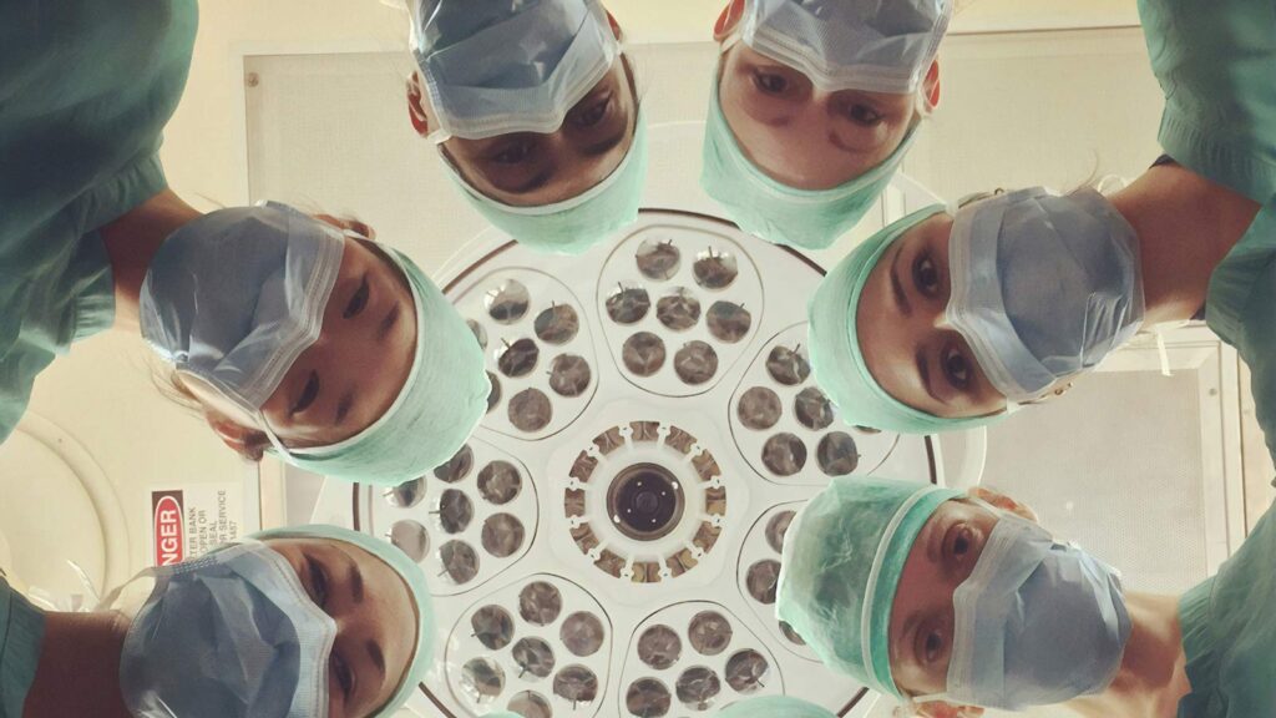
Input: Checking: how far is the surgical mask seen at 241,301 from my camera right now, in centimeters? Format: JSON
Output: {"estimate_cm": 112}
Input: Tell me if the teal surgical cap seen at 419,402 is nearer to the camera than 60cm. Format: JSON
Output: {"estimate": false}
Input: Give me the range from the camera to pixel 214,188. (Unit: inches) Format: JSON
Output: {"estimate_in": 62}
